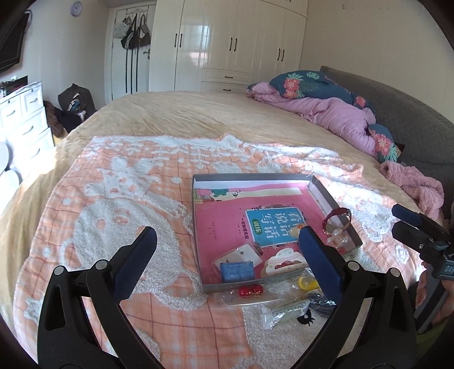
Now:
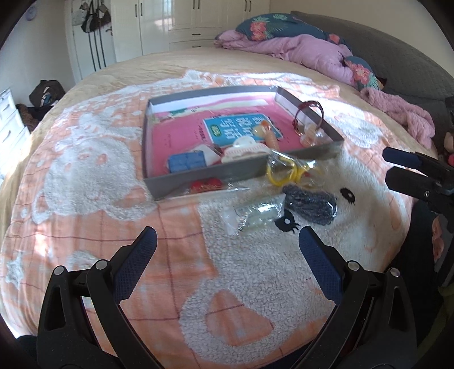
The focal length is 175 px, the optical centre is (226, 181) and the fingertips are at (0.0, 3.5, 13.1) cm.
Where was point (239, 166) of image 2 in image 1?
[278, 277]
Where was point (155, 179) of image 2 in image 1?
[212, 285]
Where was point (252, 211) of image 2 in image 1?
[284, 313]
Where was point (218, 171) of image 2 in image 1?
[262, 281]
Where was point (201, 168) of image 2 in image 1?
[250, 280]
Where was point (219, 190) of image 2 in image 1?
[261, 296]
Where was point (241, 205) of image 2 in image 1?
[278, 309]
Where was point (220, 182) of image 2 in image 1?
[262, 287]
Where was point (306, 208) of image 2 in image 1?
[323, 309]
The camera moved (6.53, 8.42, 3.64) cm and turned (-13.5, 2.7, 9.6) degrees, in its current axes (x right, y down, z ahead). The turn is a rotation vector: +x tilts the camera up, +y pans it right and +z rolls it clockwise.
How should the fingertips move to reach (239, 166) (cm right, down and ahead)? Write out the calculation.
In image 1: (278, 277)
Lens distortion: too large to triangulate
Depth by eye ≈ 20.0 cm
Right of the camera = (x − centre x) × depth ÷ focal length = (239 − 226) × 20.0 ÷ 175 = 1.5 cm
Down from the camera = (y − centre y) × depth ÷ focal length = (166 − 181) × 20.0 ÷ 175 = -1.7 cm
Offset = (right, down, depth) − fingertips = (1.5, -1.7, 20.0) − (0.0, 3.5, 13.1) = (1.5, -5.2, 6.9) cm
Is that point where the fingertips would close? no
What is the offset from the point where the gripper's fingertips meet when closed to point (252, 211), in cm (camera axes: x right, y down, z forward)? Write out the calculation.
In image 1: (284, 313)
Lens distortion: too large to triangulate
Depth by eye ≈ 17.1 cm
Right of the camera = (x − centre x) × depth ÷ focal length = (252 − 226) × 17.1 ÷ 175 = 2.5 cm
Down from the camera = (y − centre y) × depth ÷ focal length = (211 − 181) × 17.1 ÷ 175 = 2.9 cm
Offset = (right, down, depth) − fingertips = (2.5, 2.9, 17.1) − (0.0, 3.5, 13.1) = (2.5, -0.6, 4.0) cm
Is that point where the fingertips would close? no
